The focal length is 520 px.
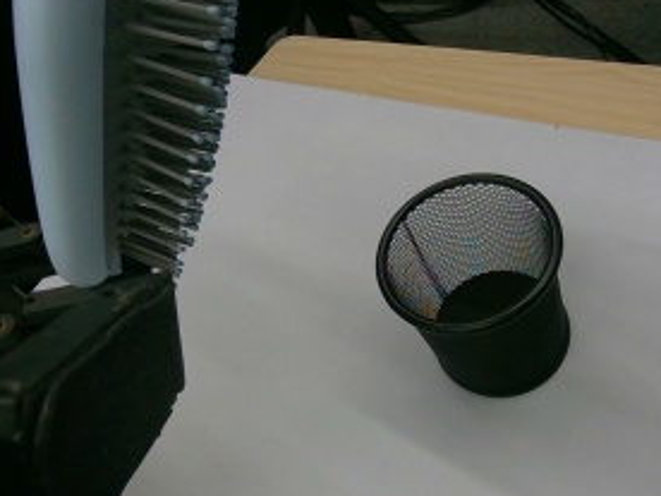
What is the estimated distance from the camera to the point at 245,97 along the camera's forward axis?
0.587 meters

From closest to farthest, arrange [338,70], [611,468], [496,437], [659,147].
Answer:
[611,468] < [496,437] < [659,147] < [338,70]

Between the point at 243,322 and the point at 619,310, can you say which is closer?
the point at 619,310

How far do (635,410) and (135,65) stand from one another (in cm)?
27.7

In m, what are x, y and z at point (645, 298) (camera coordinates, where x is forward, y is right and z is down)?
(0.287, 0.185, 0.030)

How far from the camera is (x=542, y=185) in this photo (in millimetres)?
361

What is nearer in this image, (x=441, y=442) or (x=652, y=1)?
(x=441, y=442)

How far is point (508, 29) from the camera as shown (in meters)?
1.482

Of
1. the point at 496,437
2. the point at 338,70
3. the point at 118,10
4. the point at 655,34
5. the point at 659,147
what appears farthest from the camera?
the point at 655,34

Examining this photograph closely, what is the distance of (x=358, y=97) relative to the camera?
1.664ft

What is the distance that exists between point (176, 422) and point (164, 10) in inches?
12.88

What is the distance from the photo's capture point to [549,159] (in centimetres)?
37.0

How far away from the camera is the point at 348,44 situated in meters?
0.604

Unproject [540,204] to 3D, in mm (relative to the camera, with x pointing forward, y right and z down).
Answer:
(238, 100, -20)

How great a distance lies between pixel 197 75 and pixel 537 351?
0.703ft

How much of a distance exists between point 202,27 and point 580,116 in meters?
0.378

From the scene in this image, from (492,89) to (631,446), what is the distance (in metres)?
0.328

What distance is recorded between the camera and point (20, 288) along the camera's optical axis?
0.213m

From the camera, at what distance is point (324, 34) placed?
1.645 m

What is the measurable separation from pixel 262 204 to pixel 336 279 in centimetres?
12.1

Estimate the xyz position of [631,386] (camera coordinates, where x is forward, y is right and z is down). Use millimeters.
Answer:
(265, 163, 75)

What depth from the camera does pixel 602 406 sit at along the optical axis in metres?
0.266

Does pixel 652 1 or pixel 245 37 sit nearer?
pixel 652 1
